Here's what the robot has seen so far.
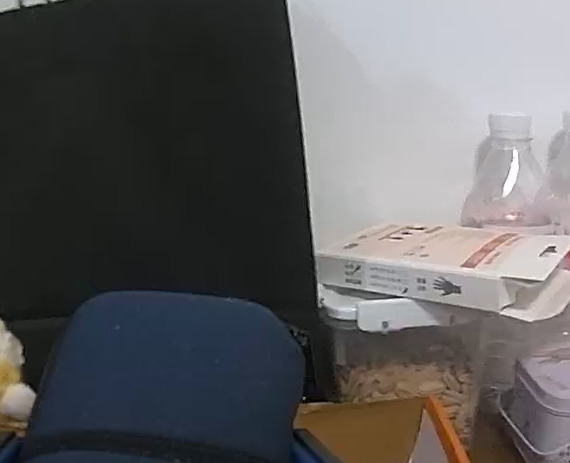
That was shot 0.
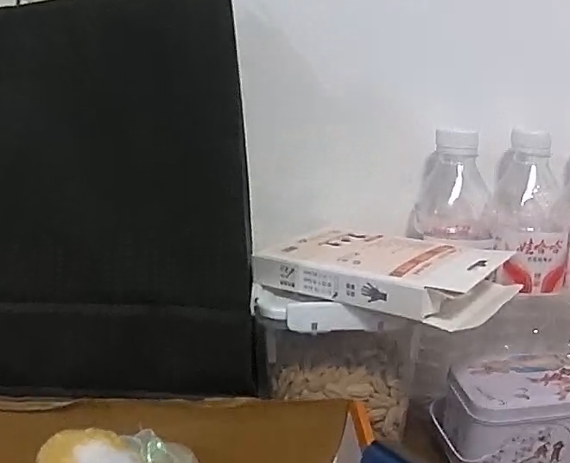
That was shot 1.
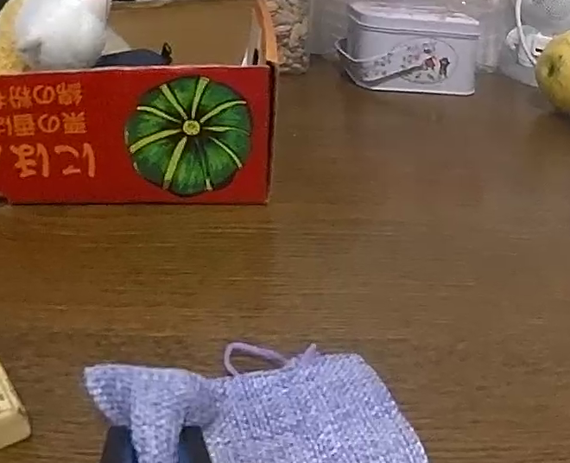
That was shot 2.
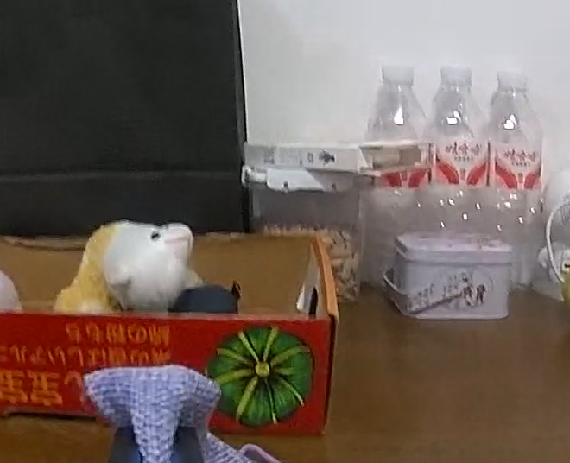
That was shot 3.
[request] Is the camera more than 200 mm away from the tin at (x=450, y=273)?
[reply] yes
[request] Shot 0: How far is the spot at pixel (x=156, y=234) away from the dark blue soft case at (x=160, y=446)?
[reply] Roughly 266 mm.
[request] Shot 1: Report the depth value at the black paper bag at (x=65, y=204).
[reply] Somewhere near 384 mm.
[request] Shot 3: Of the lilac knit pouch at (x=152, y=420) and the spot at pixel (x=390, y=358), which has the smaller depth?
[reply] The lilac knit pouch at (x=152, y=420) is nearer the lens.
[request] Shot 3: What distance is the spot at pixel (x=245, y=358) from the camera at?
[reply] It's about 337 mm away.
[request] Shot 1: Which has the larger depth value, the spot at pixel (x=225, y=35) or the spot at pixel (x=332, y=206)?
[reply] That would be the spot at pixel (x=332, y=206).
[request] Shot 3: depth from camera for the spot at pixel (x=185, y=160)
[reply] Estimated at 564 mm.
